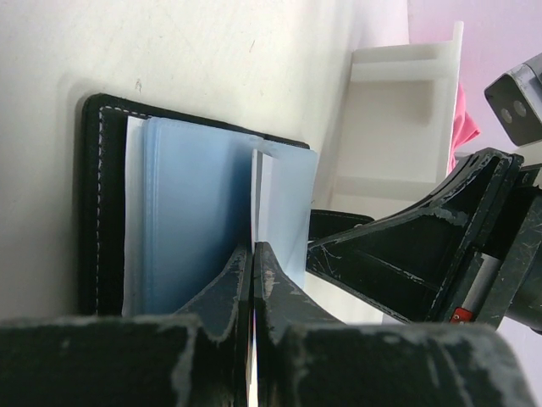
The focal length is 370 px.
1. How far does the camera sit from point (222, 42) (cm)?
14 cm
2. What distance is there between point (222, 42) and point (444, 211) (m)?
0.13 m
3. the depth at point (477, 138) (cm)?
74 cm
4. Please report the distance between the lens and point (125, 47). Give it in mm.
98 mm
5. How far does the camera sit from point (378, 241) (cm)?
20 cm
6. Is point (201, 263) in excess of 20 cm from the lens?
No
